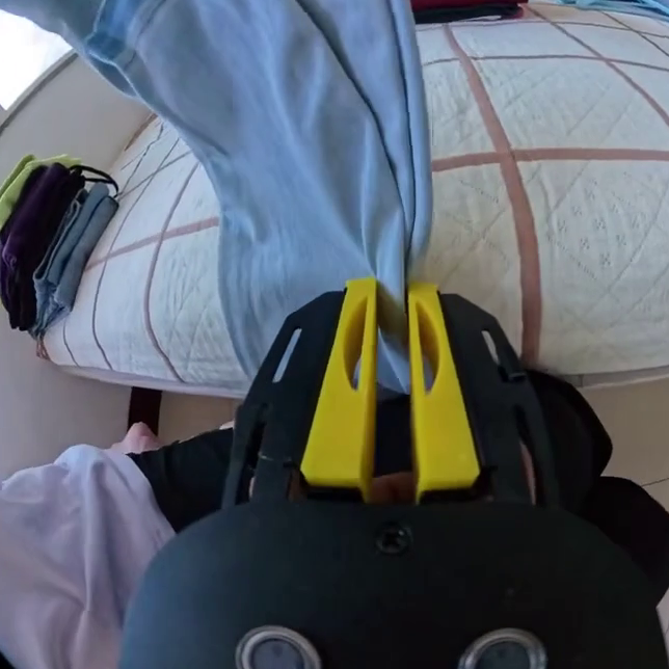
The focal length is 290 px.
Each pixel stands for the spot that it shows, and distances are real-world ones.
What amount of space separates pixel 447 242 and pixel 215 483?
294mm

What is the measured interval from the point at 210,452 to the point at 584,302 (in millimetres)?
359

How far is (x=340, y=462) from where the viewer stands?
65 millimetres

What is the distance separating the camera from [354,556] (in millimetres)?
45

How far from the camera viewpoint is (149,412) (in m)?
1.218

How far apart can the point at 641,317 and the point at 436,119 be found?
0.240 meters

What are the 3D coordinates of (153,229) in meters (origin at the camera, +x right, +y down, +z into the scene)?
(-0.259, -0.139, 0.357)

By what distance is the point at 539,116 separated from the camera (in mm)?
159

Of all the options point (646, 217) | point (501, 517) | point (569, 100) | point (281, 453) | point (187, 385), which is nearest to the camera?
point (501, 517)

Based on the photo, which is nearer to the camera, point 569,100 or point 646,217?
point 646,217

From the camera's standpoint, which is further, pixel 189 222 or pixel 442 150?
pixel 189 222

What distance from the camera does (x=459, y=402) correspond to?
0.070 m

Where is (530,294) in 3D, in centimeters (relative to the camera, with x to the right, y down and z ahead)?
(13.1, -2.7, 16.5)

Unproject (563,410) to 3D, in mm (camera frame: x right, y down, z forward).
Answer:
(162, 59, 163)

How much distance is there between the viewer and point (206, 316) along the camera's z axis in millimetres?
286

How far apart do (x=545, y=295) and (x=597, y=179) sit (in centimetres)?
10.2

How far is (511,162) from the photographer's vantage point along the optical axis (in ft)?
0.551

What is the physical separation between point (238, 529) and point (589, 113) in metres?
0.334

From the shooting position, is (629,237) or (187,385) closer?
(629,237)

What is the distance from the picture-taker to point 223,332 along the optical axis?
0.282 m

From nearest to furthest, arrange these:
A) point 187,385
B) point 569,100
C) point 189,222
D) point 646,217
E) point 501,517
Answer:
1. point 501,517
2. point 646,217
3. point 569,100
4. point 189,222
5. point 187,385

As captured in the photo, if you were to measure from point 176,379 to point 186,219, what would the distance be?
0.209m

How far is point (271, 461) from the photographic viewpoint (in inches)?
2.65
